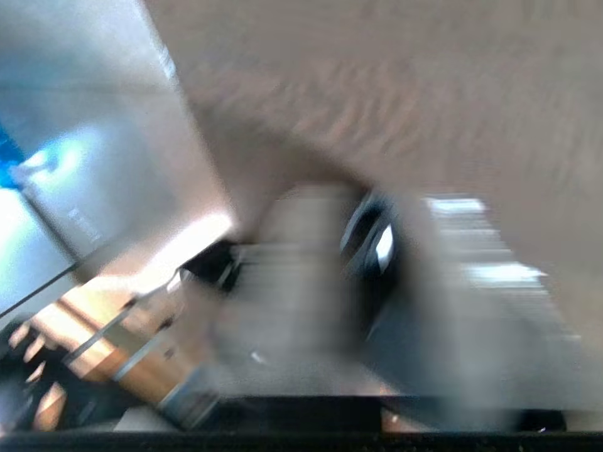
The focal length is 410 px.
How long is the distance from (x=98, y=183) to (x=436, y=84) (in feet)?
3.569

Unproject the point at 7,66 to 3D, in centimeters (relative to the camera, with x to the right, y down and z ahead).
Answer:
(-73.7, -40.4, 110.1)

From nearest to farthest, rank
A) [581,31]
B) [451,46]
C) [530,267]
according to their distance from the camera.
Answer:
1. [581,31]
2. [451,46]
3. [530,267]

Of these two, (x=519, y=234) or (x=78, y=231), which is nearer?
(x=519, y=234)

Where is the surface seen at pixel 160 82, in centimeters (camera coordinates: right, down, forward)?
(-23.2, -23.9, 70.2)

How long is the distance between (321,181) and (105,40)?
1.532 ft

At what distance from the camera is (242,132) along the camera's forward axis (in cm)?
64.4

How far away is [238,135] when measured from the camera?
25.75 inches

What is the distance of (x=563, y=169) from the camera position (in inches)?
13.91

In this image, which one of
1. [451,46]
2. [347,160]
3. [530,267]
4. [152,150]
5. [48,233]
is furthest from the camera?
[48,233]

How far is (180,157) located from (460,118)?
57.4 centimetres

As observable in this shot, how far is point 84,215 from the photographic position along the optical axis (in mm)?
1513

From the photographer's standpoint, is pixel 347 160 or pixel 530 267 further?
pixel 347 160

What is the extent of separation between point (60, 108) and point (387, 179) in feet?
2.975

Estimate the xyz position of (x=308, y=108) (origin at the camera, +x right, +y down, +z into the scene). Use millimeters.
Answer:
(10, -151, 523)

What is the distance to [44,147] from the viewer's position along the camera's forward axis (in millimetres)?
1309

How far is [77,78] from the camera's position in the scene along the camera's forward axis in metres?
0.891

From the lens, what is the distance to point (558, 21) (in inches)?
11.59

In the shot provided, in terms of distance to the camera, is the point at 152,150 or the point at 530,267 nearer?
the point at 530,267

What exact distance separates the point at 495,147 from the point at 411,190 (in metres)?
0.124

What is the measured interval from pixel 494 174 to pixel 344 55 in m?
0.206

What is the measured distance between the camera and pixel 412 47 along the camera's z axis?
1.261 ft

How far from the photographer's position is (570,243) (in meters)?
0.391
